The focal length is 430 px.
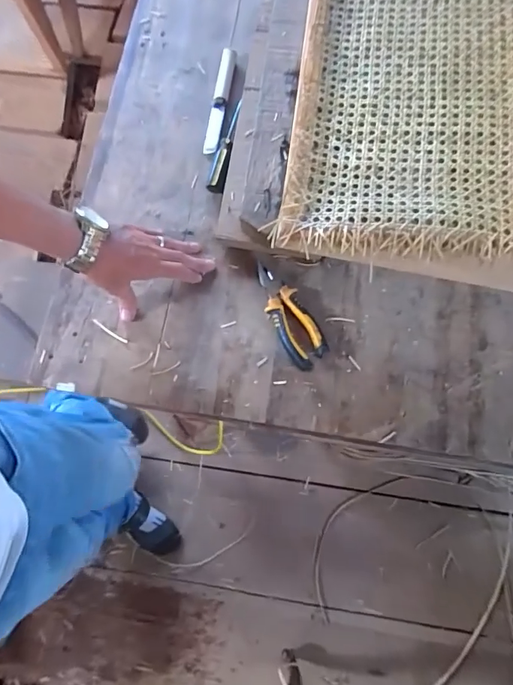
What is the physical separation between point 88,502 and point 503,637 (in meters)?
1.146

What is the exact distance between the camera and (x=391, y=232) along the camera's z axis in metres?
0.493

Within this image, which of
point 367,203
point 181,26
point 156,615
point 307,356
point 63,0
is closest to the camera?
point 367,203

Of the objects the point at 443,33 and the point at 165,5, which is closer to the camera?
the point at 443,33

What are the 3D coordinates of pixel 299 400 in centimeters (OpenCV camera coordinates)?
(5.7, 7.8, 57.4)

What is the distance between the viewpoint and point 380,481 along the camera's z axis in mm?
1230

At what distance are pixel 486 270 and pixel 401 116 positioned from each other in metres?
0.233

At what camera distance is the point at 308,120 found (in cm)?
55.2

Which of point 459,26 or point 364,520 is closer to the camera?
point 459,26

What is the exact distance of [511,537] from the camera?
1173mm

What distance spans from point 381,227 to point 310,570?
41.68 inches

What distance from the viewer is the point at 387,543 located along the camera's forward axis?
1.202 meters

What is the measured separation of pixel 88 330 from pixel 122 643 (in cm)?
105.8

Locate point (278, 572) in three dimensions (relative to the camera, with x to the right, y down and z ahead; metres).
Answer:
(0.064, 0.654, 1.219)

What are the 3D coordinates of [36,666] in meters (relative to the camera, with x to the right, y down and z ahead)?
(-0.613, 0.900, 1.193)

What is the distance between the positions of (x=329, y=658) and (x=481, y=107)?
1284 millimetres

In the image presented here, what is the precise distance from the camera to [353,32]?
0.613m

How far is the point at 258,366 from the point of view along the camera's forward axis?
0.584 metres

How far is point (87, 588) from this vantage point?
1225 mm

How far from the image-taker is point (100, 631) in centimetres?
120.8

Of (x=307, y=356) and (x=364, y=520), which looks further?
(x=364, y=520)

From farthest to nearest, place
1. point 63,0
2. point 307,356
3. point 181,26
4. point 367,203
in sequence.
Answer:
point 63,0, point 181,26, point 307,356, point 367,203

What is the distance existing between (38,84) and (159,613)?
71.84 inches
